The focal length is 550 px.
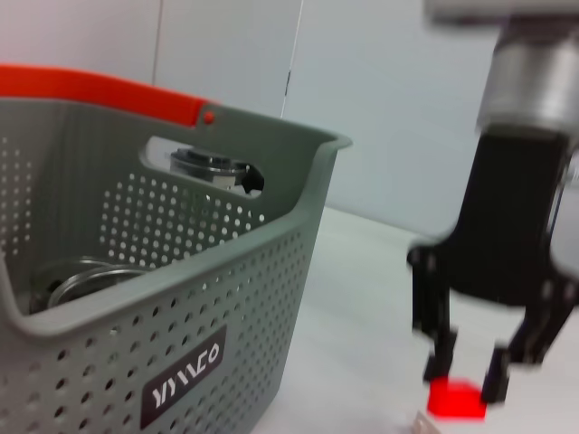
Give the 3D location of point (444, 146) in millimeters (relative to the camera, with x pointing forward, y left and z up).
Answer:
(849, -247, 114)

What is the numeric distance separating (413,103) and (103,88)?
54.7 centimetres

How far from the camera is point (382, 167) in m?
0.90

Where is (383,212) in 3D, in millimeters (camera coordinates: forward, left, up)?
(909, -164, 13)

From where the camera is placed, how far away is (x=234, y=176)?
56.5cm

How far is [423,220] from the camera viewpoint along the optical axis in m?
0.88

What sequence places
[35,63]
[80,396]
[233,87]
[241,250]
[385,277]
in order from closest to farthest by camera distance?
[80,396], [241,250], [35,63], [385,277], [233,87]

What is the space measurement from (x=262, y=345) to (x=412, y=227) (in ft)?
2.06

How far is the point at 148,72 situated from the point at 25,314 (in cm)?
28.8

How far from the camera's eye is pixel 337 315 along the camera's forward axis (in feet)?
1.77

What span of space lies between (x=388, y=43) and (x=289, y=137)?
0.54 m

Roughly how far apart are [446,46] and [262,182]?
0.42 meters

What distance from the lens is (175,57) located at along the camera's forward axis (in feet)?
2.12

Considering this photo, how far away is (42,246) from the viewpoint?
452 mm

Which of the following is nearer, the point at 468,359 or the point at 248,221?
the point at 248,221

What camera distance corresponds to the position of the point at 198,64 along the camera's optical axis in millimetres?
693

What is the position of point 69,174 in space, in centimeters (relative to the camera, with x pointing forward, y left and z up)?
(44.8, 17.3, 3.8)

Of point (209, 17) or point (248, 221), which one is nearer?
point (248, 221)

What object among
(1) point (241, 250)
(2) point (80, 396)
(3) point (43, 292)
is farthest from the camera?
(3) point (43, 292)

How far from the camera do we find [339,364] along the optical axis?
0.45 m

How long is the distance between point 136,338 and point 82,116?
0.979 ft

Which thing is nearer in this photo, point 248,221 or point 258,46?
point 248,221

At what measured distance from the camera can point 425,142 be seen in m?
0.86
